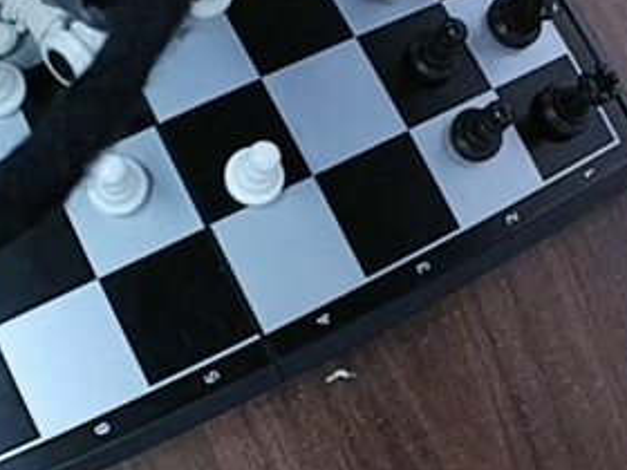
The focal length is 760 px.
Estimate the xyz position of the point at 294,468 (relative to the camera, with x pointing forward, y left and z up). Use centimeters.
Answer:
(21.0, 0.4, -6.6)

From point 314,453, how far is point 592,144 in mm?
126

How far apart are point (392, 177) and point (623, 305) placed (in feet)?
0.305

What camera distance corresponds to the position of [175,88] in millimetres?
206

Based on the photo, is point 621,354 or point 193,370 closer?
point 193,370

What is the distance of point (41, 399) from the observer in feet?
0.609

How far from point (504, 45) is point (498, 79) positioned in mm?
12

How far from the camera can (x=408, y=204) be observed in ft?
0.698

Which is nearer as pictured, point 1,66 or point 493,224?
point 1,66

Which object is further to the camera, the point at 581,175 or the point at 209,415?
the point at 581,175

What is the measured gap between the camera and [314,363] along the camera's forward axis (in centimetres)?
20.2

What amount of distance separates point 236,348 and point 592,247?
122 mm

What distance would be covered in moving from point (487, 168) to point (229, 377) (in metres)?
0.095

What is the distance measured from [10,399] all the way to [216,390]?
2.14 inches

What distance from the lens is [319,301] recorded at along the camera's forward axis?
203mm

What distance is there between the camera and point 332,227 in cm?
20.8

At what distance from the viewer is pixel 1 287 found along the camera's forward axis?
188 millimetres

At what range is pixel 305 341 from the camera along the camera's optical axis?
20.1cm

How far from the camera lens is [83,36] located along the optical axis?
0.192m

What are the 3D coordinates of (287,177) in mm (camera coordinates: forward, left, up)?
(208, 7, 16)

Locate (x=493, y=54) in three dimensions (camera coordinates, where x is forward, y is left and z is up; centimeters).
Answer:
(22.6, -5.6, 5.5)
